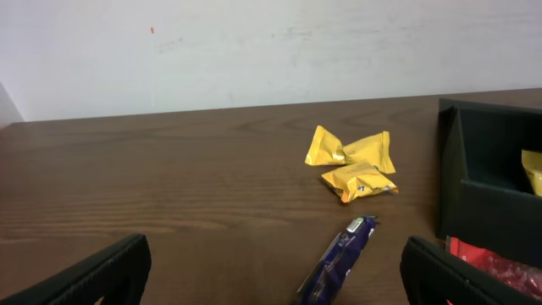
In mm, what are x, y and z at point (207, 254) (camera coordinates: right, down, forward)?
(-67, 105, 285)

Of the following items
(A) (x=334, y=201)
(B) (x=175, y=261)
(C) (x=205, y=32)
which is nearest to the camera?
(B) (x=175, y=261)

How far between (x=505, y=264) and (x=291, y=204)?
0.214 m

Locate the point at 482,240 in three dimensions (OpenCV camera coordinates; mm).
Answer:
(200, 83, 259)

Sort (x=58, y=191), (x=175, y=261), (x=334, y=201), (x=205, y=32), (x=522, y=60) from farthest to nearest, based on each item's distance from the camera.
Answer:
1. (x=522, y=60)
2. (x=205, y=32)
3. (x=58, y=191)
4. (x=334, y=201)
5. (x=175, y=261)

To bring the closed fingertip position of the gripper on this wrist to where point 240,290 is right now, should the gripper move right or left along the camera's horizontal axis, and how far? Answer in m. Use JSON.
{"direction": "left", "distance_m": 0.029}

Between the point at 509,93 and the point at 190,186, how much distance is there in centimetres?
69.2

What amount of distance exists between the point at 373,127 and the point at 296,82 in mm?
192

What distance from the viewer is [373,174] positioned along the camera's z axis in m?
0.336

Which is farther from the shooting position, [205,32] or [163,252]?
[205,32]

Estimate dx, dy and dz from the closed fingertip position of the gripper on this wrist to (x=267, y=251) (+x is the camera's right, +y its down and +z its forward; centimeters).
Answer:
(-0.5, 6.8, 19.0)

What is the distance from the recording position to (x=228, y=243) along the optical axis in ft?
0.969

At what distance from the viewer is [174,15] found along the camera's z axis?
1.682ft

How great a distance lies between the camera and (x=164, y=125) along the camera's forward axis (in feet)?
1.776

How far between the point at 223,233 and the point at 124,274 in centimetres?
23.3

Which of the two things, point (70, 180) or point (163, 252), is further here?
point (70, 180)

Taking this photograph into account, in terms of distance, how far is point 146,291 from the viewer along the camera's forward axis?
0.253 meters

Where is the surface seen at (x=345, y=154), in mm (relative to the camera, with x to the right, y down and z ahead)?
(104, 2, 388)

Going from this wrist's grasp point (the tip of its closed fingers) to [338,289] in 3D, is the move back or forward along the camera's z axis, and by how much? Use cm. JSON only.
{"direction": "forward", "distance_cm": 13.1}

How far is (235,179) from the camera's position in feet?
1.277

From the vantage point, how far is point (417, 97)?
601 mm

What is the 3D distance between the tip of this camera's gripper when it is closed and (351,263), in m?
0.177

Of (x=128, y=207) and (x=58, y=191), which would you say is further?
(x=58, y=191)

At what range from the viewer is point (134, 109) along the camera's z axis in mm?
608

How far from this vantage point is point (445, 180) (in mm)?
321

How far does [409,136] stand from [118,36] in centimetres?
57.0

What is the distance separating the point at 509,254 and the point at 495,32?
50.3 centimetres
